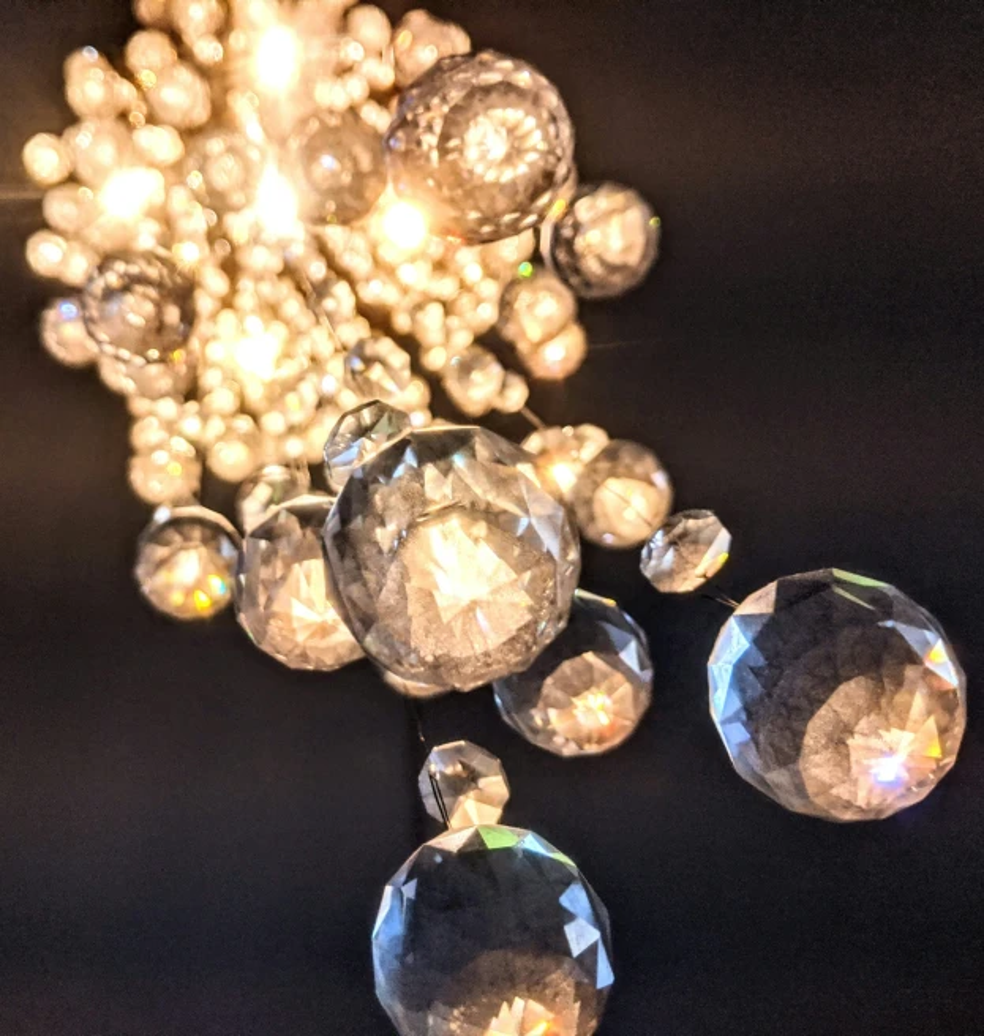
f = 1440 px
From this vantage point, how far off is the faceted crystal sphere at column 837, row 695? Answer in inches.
9.0
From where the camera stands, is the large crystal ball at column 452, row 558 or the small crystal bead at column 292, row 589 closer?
large crystal ball
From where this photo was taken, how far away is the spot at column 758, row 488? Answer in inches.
14.3
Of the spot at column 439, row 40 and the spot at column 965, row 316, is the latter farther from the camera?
yes
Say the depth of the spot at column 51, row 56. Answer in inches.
12.5
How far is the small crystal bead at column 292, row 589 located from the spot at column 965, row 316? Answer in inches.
7.2
